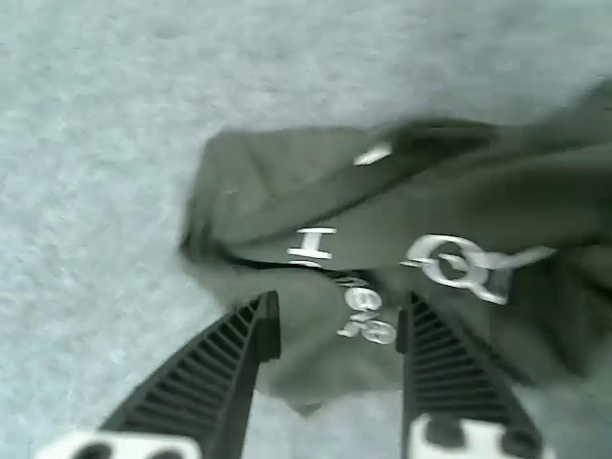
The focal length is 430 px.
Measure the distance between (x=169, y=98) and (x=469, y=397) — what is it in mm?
246

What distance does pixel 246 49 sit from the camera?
0.261 m

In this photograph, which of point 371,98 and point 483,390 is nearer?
point 483,390

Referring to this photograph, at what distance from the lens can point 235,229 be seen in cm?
23.5

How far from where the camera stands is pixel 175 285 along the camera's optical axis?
26.5 centimetres

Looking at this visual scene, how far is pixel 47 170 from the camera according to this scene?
11.07 inches

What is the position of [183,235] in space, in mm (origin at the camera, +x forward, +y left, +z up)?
(264, 74, -3)

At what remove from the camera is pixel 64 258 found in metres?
0.278

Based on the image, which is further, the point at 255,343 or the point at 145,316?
the point at 145,316

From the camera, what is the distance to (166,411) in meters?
0.084

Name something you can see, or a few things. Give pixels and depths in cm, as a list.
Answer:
- dark shirt (382,191): 21.6 cm

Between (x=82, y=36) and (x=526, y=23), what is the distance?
268 millimetres

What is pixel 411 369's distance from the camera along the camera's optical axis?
0.312 ft

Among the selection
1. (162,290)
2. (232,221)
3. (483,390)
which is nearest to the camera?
(483,390)

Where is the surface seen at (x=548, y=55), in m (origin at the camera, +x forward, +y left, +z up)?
(0.234, -0.132, 0.094)

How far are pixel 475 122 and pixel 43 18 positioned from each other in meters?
0.282

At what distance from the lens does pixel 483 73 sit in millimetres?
239

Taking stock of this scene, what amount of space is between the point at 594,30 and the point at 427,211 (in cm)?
14.0
